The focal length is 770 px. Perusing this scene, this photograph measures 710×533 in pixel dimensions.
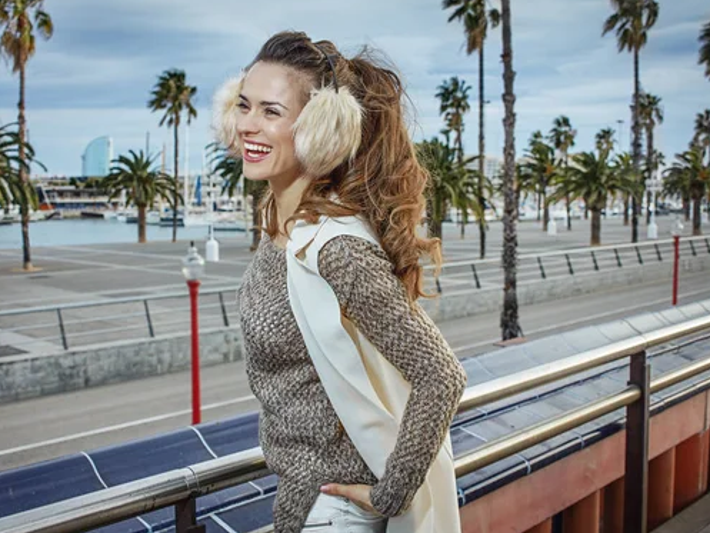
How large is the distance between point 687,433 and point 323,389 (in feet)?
9.52

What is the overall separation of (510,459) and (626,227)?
246ft

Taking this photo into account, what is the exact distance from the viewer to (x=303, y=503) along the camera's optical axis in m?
1.67

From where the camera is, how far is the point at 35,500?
8.74 ft

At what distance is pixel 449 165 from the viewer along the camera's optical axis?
29267 millimetres

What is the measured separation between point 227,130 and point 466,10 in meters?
34.8

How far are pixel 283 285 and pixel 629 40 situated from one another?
4627 cm

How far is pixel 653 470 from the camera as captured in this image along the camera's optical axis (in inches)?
152

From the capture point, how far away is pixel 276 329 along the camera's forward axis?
5.36ft

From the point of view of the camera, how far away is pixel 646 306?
853 inches

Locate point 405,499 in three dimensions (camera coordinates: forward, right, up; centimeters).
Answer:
(156, 10, -47)

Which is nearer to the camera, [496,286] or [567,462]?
[567,462]

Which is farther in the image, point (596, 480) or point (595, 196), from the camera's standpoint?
point (595, 196)

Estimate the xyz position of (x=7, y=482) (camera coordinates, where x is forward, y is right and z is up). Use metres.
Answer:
(2.80, -1.26, -0.78)

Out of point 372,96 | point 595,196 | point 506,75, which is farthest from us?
point 595,196

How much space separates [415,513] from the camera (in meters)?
1.65

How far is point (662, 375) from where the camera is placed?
3398 mm

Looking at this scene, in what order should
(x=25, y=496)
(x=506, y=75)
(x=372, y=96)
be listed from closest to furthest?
(x=372, y=96), (x=25, y=496), (x=506, y=75)

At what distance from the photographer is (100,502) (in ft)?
5.02

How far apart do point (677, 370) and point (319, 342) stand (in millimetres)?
2467

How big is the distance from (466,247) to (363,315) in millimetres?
41317

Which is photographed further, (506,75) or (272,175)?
(506,75)

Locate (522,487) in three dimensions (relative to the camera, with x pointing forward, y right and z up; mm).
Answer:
(2844, 611, -810)
